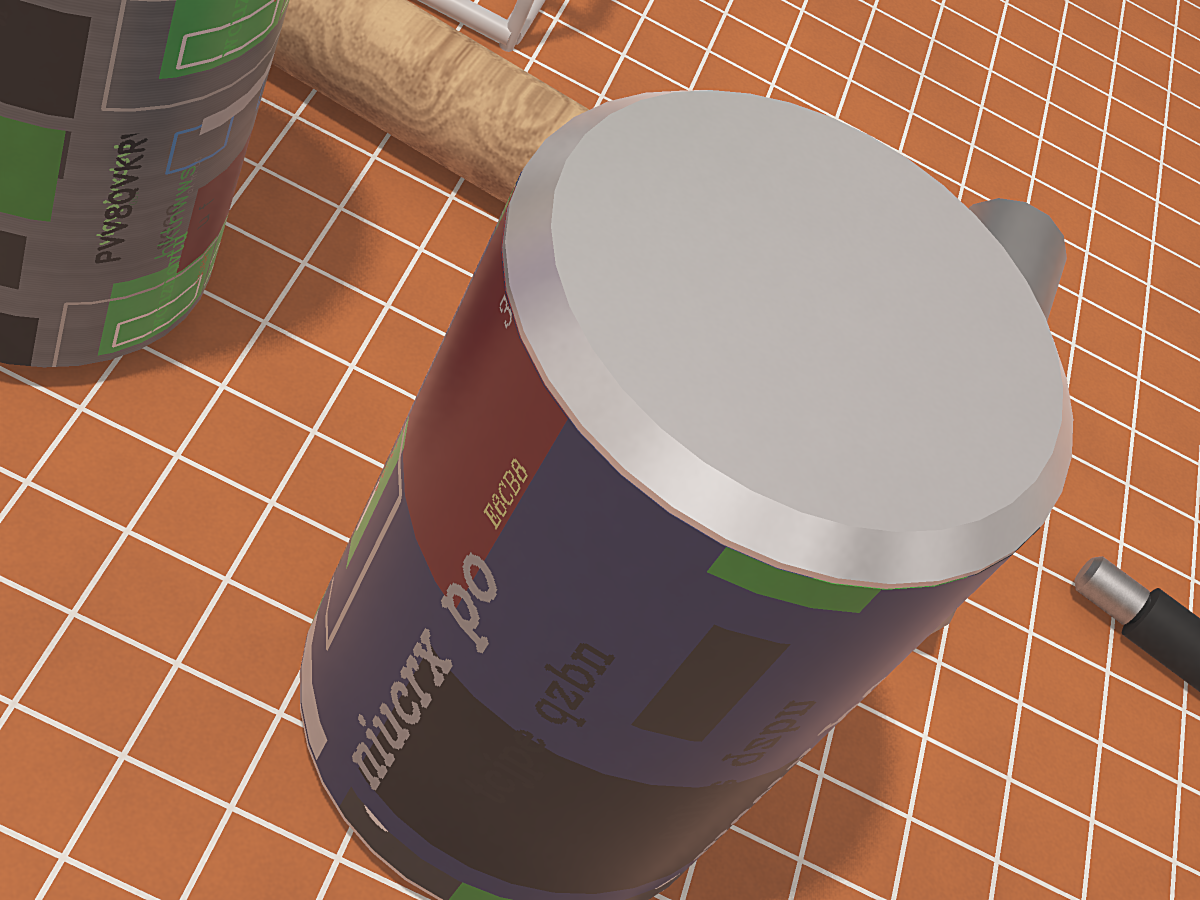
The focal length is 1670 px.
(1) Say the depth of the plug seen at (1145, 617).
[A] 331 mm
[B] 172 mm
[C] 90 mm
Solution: A
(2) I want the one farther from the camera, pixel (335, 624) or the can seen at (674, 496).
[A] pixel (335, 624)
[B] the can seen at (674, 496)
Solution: A
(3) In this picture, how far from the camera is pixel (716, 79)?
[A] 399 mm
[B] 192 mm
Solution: A
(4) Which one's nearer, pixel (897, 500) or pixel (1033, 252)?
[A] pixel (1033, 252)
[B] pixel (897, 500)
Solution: B
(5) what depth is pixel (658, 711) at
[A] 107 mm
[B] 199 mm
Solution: B
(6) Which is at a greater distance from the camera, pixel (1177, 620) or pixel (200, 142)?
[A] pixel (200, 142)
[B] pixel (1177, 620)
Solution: B
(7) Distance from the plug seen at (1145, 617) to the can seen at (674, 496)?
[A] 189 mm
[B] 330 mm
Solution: A
